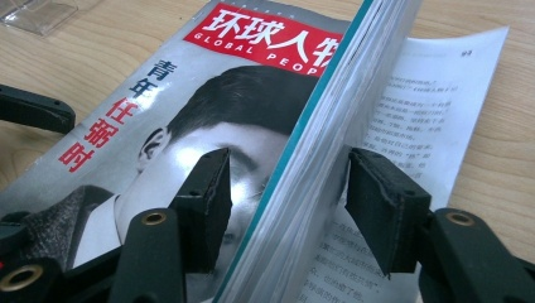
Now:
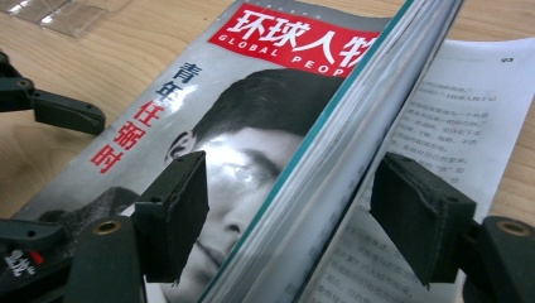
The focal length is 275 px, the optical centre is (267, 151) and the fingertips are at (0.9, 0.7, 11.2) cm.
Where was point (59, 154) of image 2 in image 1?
[24, 154]
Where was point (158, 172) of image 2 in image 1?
[132, 169]
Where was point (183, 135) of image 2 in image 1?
[158, 131]
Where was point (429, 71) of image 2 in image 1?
[396, 68]
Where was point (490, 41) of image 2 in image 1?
[449, 37]
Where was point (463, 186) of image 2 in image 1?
[430, 169]
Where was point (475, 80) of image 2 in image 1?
[438, 73]
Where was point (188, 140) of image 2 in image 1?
[163, 136]
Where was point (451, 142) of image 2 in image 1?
[418, 130]
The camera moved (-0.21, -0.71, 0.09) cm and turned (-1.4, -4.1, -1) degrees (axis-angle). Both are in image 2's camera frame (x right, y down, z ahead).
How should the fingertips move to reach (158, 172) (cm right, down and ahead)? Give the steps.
Same point in image 1: (132, 169)
Lens distortion: small
Corrected for the turn = (132, 169) rotated by (1.4, 4.1, 1) degrees = (156, 160)
Parallax in y = 160 - 172 = -12 px
Pixels from centre = 160 - 151 = 9 px
Depth = (focal length * move down - pixels from centre * move ahead) / parallax = (275 * (-0.71) - 9 * 0.09) / (-12) = (-195.25 - 0.81) / (-12) = -196.06 / (-12) = 16.3 cm
Right of the camera = (x - centre x) * depth / focal length = (158 - 267) * 16.3 / 275 = -6.5 cm
Down from the camera = (y - centre y) * depth / focal length = (172 - 151) * 16.3 / 275 = 1.2 cm
From the fingertips = (right, down, depth) - fingertips = (-6.5, 1.2, 16.3) - (0.9, 0.7, 11.2) = (-7.4, 0.5, 5.1) cm
Is that point where the fingertips would close? no
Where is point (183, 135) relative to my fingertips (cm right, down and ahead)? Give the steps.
Same point in image 1: (158, 131)
Lens distortion: small
Corrected for the turn = (158, 131) rotated by (1.4, 4.1, 1) degrees = (180, 123)
Parallax in y = 123 - 135 = -12 px
Pixels from centre = 123 - 151 = -28 px
Depth = (focal length * move down - pixels from centre * move ahead) / parallax = (275 * (-0.71) - (-28) * 0.09) / (-12) = (-195.25 - (-2.52)) / (-12) = -192.73 / (-12) = 16.1 cm
Right of the camera = (x - centre x) * depth / focal length = (183 - 267) * 16.1 / 275 = -4.9 cm
Down from the camera = (y - centre y) * depth / focal length = (135 - 151) * 16.1 / 275 = -0.9 cm
From the fingertips = (right, down, depth) - fingertips = (-4.9, -0.9, 16.1) - (0.9, 0.7, 11.2) = (-5.8, -1.6, 4.9) cm
Is that point where the fingertips would close? no
